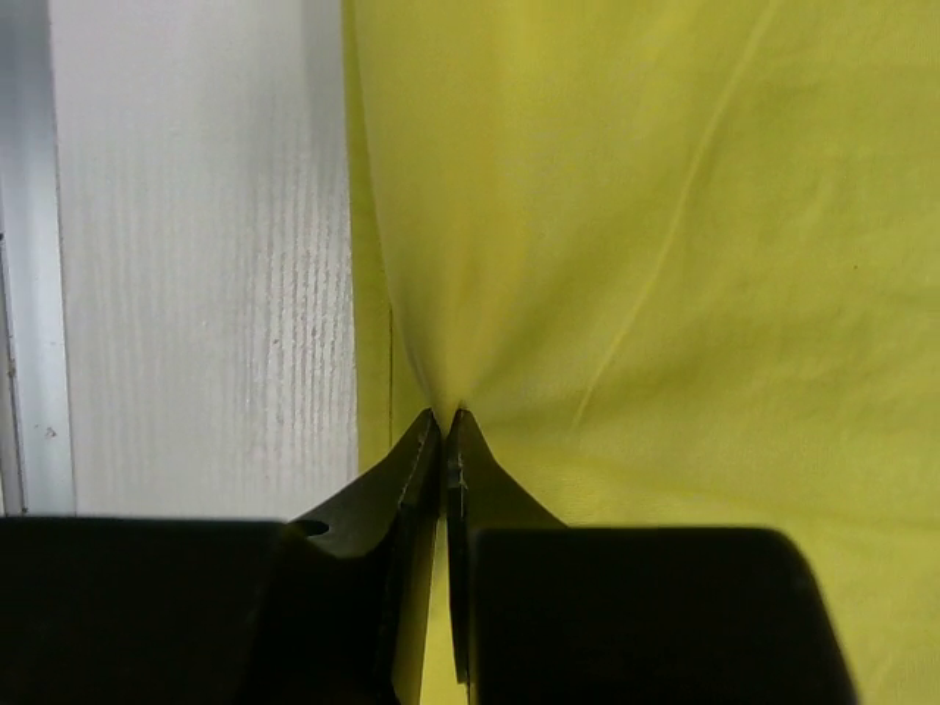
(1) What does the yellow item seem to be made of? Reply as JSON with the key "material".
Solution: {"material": "fabric"}
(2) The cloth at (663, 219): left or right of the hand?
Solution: Right.
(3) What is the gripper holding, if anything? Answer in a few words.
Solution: A yellow cloth
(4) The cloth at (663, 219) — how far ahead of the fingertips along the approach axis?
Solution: 7.5 cm.
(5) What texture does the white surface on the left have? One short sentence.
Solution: It has fine lines running up and down it, like wood grain.
